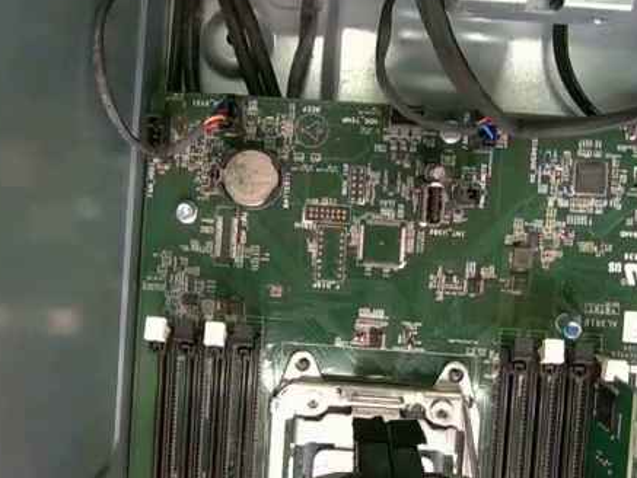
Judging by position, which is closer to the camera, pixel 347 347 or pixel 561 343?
pixel 561 343

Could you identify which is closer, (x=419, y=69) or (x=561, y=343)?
(x=561, y=343)

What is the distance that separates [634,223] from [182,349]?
168 millimetres

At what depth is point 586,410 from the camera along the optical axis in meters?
0.20

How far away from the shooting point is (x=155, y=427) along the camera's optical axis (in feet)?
0.70

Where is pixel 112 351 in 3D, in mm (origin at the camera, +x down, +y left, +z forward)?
(39, 72, 207)

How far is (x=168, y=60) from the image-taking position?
0.23 metres

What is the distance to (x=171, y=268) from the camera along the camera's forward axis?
21.6 centimetres

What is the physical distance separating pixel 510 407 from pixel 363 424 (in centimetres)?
8.4

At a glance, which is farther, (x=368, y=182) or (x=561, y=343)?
(x=368, y=182)

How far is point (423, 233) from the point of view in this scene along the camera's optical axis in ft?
0.68

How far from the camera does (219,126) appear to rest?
0.20 metres

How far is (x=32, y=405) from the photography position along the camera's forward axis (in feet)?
0.52

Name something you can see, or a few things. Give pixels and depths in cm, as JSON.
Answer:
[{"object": "coin cell battery", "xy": [251, 175], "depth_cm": 20.6}, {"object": "green motherboard", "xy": [366, 255], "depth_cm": 21.1}]

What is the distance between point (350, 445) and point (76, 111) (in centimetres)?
14.1

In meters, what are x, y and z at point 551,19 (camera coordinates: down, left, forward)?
(-0.052, -0.056, 0.132)

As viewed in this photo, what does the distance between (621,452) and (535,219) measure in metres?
0.08

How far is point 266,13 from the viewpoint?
22.7 centimetres
